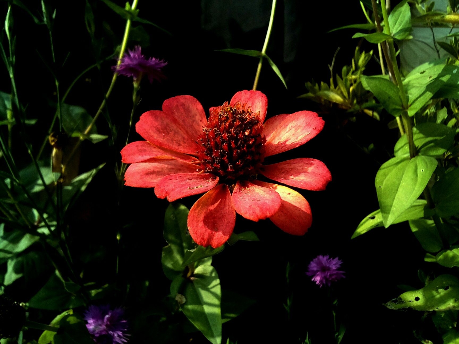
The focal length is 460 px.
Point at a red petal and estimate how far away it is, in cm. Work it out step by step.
Position in the image: (149, 153)
Edges: (121, 151), (195, 158)
Span in the image = sqrt((195 - 121)**2 + (158 - 151)**2) = 74 px
Physical span ~ 2.5 cm
Depth = focal length * physical span / span in the image = 460 * 2.5 / 74 = 15.5 cm
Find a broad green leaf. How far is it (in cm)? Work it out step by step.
Position in the image: (175, 240)
Edges: (172, 279), (178, 203)
Span in the image = sqrt((178 - 172)**2 + (279 - 203)**2) = 76 px
Physical span ~ 2.9 cm
Depth = focal length * physical span / span in the image = 460 * 2.9 / 76 = 17.6 cm
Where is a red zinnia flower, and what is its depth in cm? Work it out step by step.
Position in the image: (227, 163)
Edges: (126, 145), (328, 180)
Span in the image = sqrt((328 - 126)**2 + (180 - 145)**2) = 205 px
Physical span ~ 6.8 cm
Depth = focal length * physical span / span in the image = 460 * 6.8 / 205 = 15.3 cm
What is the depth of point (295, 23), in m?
0.210
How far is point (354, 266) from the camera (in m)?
0.208
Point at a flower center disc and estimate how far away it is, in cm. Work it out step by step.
Position in the image: (231, 142)
Edges: (225, 178), (238, 102)
Span in the image = sqrt((238 - 225)**2 + (178 - 102)**2) = 77 px
Physical span ~ 2.6 cm
Depth = focal length * physical span / span in the image = 460 * 2.6 / 77 = 15.5 cm
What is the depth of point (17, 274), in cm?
19.0
